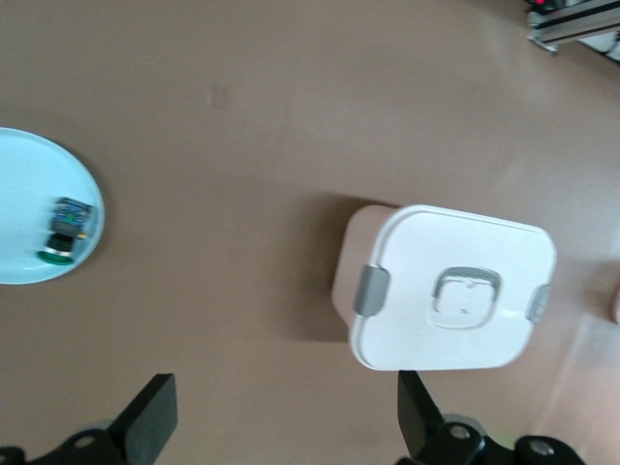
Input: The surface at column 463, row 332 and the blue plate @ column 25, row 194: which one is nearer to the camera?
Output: blue plate @ column 25, row 194
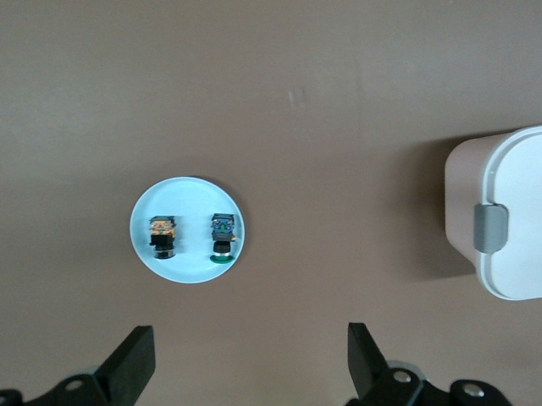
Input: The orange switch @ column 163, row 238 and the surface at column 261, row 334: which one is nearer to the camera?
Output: orange switch @ column 163, row 238
